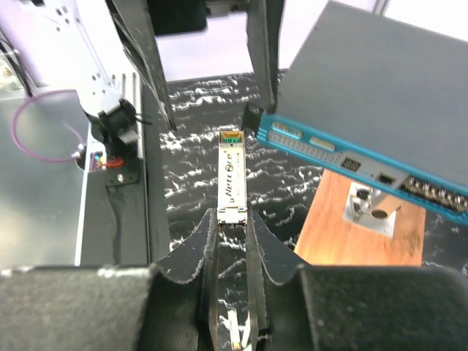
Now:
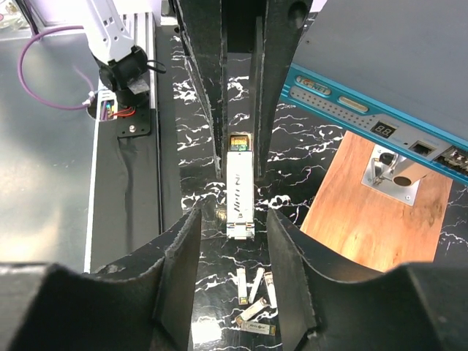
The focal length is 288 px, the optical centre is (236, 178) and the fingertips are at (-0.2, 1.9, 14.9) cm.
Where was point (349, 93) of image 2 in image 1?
[318, 134]
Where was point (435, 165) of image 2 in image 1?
[400, 193]
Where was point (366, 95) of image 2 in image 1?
[332, 135]
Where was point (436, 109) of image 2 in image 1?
[392, 144]
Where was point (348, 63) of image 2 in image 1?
[315, 110]
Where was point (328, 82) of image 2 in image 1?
[299, 126]
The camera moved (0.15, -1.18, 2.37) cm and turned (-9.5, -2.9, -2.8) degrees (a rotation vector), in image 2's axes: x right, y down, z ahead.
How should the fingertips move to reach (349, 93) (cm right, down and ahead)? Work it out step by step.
Same point in image 1: (318, 134)
Lens distortion: small
Corrected for the turn = (318, 134) rotated by (9.5, 2.9, 2.8) degrees = (341, 87)
Shift in x = 341 − 349 = -8 px, too small to triangulate
Estimated depth ≈ 22.9 cm
Right of the camera = (x − centre x) × depth / focal length = (349 − 236) × 22.9 / 288 = 9.0 cm
Down from the camera = (y − centre y) × depth / focal length = (93 − 178) × 22.9 / 288 = -6.8 cm
Offset = (right, down, depth) − fingertips = (9.0, -6.8, 22.9) − (-0.2, 1.9, 14.9) = (9.2, -8.7, 8.0) cm
Between the fingers? no
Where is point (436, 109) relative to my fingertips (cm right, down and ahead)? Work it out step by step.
Same point in image 1: (392, 144)
Lens distortion: small, but there's too little parallax to triangulate reliably
Estimated depth ≈ 22.8 cm
Right of the camera ≈ 16.0 cm
Down from the camera ≈ -5.6 cm
Offset = (right, down, depth) − fingertips = (16.0, -5.6, 22.8) − (-0.2, 1.9, 14.9) = (16.2, -7.5, 7.9) cm
Between the fingers? no
